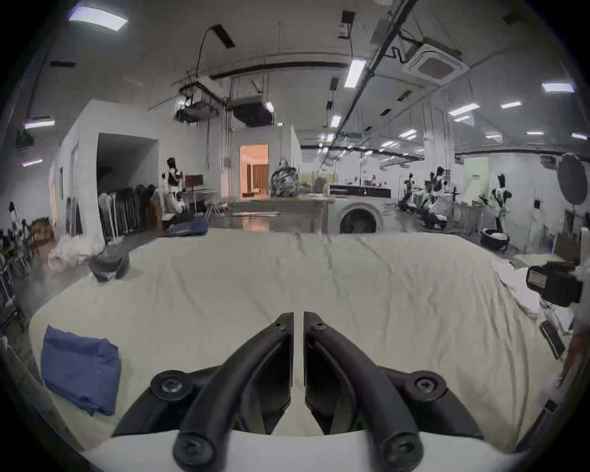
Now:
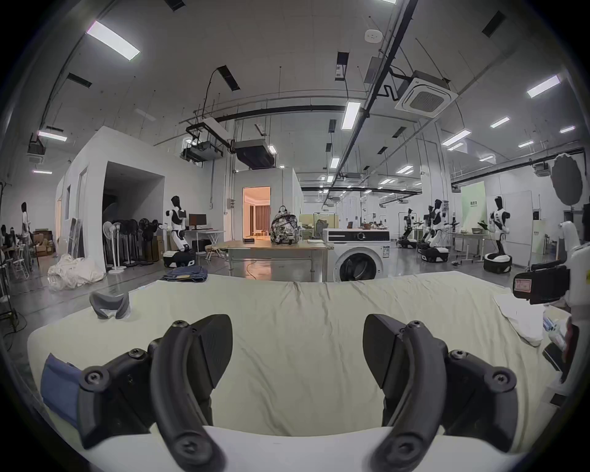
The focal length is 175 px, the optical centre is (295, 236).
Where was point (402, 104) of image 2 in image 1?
[410, 68]
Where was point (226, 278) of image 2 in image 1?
[227, 231]
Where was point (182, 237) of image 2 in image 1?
[179, 199]
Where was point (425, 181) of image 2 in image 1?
[428, 147]
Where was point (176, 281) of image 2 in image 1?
[176, 236]
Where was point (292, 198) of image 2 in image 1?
[290, 156]
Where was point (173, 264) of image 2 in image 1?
[172, 225]
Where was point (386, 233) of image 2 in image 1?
[388, 191]
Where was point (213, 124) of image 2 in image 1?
[207, 82]
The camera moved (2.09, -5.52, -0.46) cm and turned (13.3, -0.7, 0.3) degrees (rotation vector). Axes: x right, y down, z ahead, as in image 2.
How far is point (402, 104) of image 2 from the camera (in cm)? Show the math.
In image 1: (410, 68)
Lens distortion: too large to triangulate
Depth ~ 235.7 cm
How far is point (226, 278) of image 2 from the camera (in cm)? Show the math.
In image 1: (227, 231)
Lens distortion: small
Without the rotation = (227, 231) rotated by (-13.3, 0.7, -0.3) degrees = (228, 272)
Shift in y = 272 - 278 = -6 px, too small to triangulate
Depth ~ 98.3 cm
